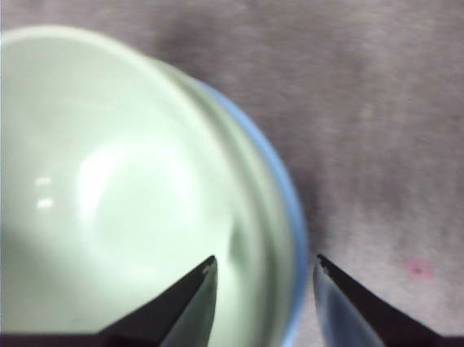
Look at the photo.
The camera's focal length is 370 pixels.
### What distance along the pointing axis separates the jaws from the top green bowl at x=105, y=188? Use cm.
approx. 5.3 cm

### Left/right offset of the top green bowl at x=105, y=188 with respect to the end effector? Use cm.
7.9 cm left

